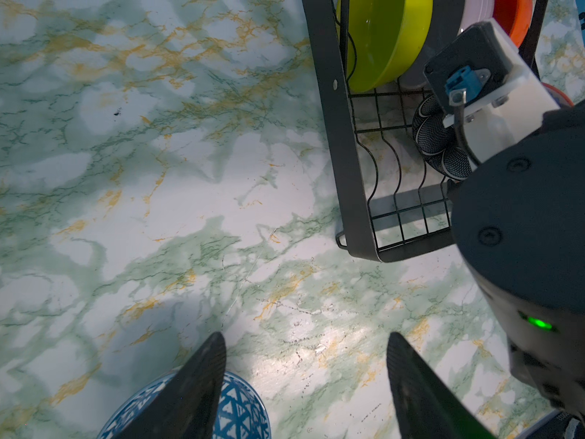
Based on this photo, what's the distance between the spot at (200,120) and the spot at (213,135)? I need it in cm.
1.8 centimetres
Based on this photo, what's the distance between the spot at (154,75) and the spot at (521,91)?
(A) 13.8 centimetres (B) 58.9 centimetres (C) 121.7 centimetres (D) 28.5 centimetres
(D) 28.5 centimetres
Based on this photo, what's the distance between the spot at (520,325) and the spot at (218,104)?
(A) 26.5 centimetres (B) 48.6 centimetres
(A) 26.5 centimetres
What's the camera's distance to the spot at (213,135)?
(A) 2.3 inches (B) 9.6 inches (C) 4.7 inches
(B) 9.6 inches
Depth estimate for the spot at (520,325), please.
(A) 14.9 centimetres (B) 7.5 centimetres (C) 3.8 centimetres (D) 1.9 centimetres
(B) 7.5 centimetres
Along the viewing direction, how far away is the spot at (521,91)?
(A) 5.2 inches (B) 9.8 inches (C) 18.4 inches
(A) 5.2 inches
